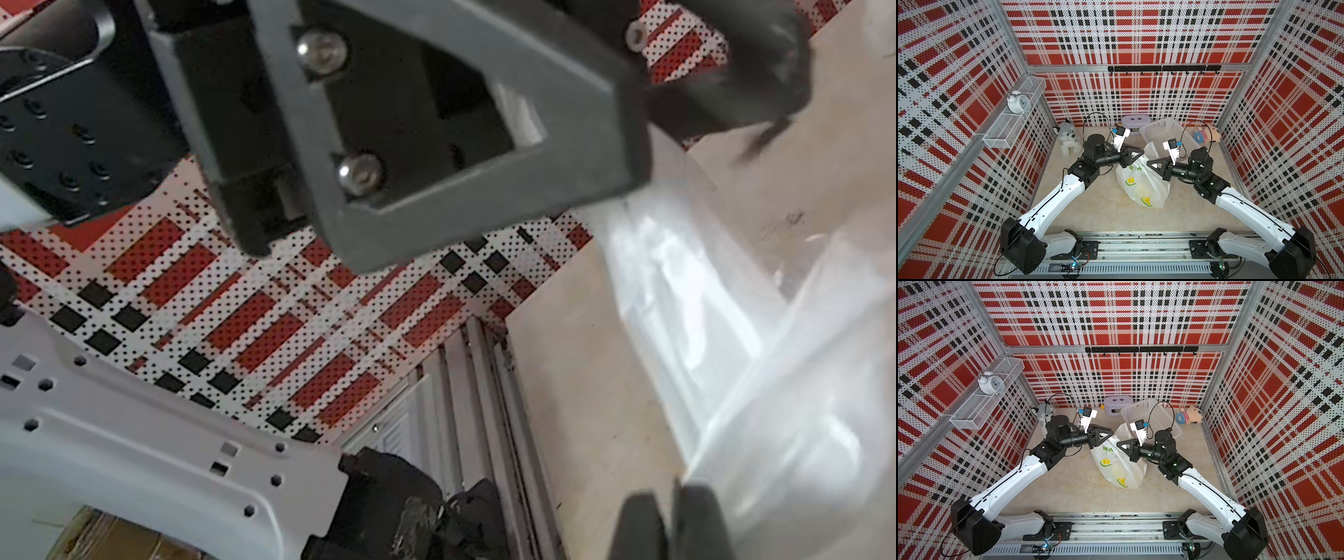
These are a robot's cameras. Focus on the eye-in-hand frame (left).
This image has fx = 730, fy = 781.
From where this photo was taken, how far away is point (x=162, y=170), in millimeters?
About 264 millimeters.
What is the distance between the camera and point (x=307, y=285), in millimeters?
About 794 millimeters.
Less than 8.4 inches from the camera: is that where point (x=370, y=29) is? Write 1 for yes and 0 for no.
1
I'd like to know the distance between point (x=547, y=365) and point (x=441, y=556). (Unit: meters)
About 0.205 meters.
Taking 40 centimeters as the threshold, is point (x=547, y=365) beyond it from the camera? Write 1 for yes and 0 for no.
1
